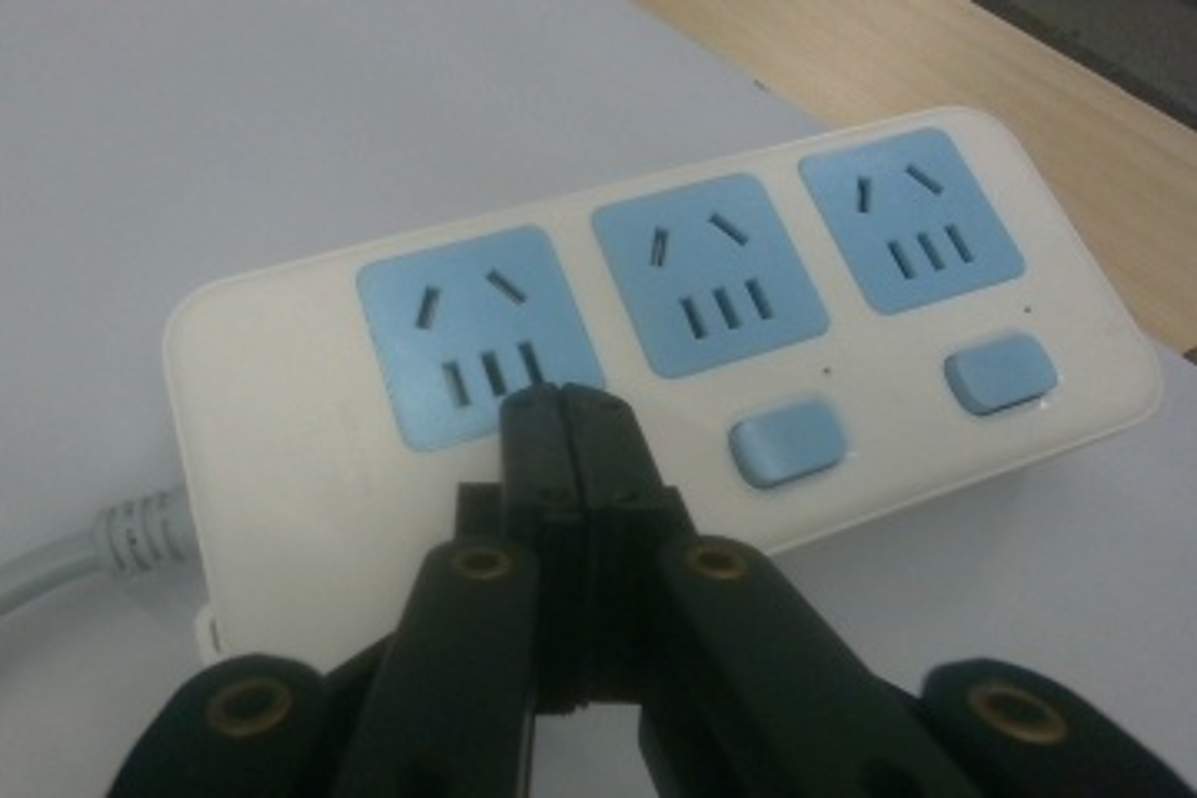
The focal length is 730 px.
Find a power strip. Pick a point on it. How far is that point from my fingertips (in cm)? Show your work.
Where the fingertips would meet: pixel (551, 441), depth: about 11.2 cm
Power strip: pixel (836, 300), depth: about 12.7 cm
Ahead = object depth - fingertip depth = 12.7 - 11.2 = 1.5 cm
Right of the fingertips: about 5.1 cm
Down from the fingertips: about -2.4 cm
Distance = sqrt(ahead^2 + right^2 + down^2) = sqrt(1.5^2 + 5.1^2 + (-2.4)^2) = 5.8 cm
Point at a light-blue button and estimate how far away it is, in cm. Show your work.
Location: (786, 440)
Edge pixels: (775, 411), (800, 476)
Size in the image = sqrt((800 - 775)^2 + (476 - 411)^2) = 70 px
True size: about 1.1 cm
Depth = focal length * true size / size in the image = 730 * 1.1 / 70 = 11.5 cm
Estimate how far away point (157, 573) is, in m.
0.132
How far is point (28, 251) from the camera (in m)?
0.153
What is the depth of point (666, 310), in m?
0.124
